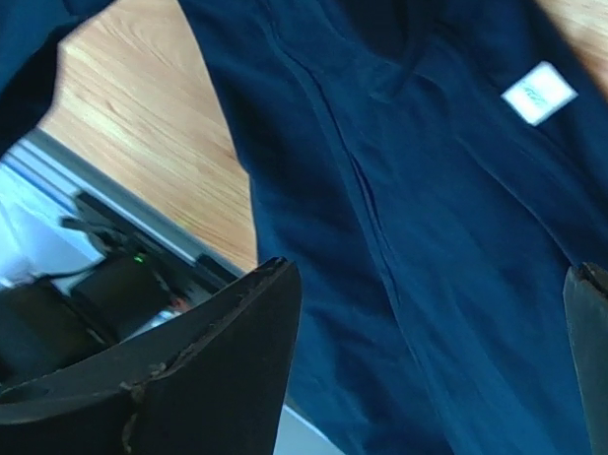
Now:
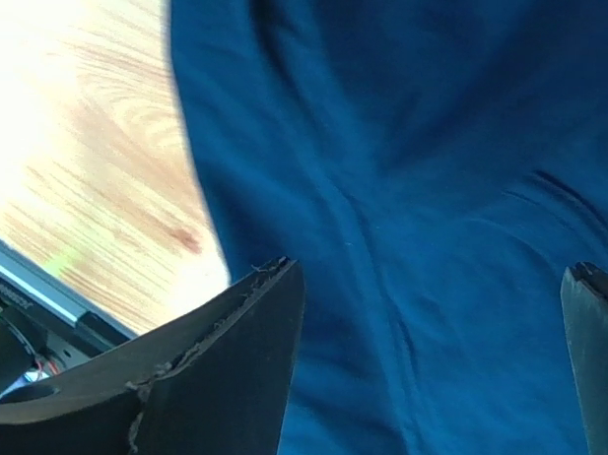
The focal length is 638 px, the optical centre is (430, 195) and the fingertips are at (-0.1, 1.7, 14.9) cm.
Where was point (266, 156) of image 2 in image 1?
[250, 50]
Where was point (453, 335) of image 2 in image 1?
[391, 172]
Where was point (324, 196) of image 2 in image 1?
[294, 75]
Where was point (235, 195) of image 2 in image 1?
[240, 90]
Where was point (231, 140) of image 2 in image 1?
[227, 45]
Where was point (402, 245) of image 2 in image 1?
[346, 101]
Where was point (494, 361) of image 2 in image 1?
[416, 185]
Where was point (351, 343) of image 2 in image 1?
[333, 201]
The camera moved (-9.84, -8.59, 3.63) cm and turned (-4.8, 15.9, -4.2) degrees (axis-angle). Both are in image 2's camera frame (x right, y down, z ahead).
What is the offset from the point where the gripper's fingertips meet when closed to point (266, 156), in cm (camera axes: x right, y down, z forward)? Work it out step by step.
Match in image 1: (250, 50)
Lens distortion: small
With the camera's turn undone = (250, 50) rotated by (4.8, -15.9, 4.2) degrees = (45, -53)
Disparity in x = 45 - 266 = -221 px
Pixels from centre = 45 - 430 = -385 px
Depth = (focal length * move right - pixels from centre * move ahead) / disparity = (638 * (-9.84) - (-385) * 3.63) / (-221) = (-6277.92 - (-1397.55)) / (-221) = -4880.37 / (-221) = 22.1 cm
Right of the camera = (x - centre x) * depth / focal length = (266 - 430) * 22.1 / 638 = -5.7 cm
Down from the camera = (y - centre y) * depth / focal length = (156 - 195) * 22.1 / 638 = -1.4 cm
From the fingertips = (right, down, depth) - fingertips = (-5.7, -1.4, 22.1) - (-0.1, 1.7, 14.9) = (-5.6, -3.1, 7.2) cm
Between the fingers? no
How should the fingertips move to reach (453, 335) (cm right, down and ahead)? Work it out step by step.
Match in image 1: (391, 172)
Lens distortion: small
With the camera's turn undone = (391, 172) rotated by (4.8, -15.9, 4.2) degrees = (208, 105)
Disparity in x = 208 - 453 = -245 px
Pixels from centre = 208 - 430 = -222 px
Depth = (focal length * move right - pixels from centre * move ahead) / disparity = (638 * (-9.84) - (-222) * 3.63) / (-245) = (-6277.92 - (-805.86)) / (-245) = -5472.06 / (-245) = 22.3 cm
Right of the camera = (x - centre x) * depth / focal length = (453 - 430) * 22.3 / 638 = 0.8 cm
Down from the camera = (y - centre y) * depth / focal length = (335 - 195) * 22.3 / 638 = 4.9 cm
From the fingertips = (right, down, depth) - fingertips = (0.8, 4.9, 22.3) - (-0.1, 1.7, 14.9) = (0.9, 3.2, 7.4) cm
Between the fingers? no
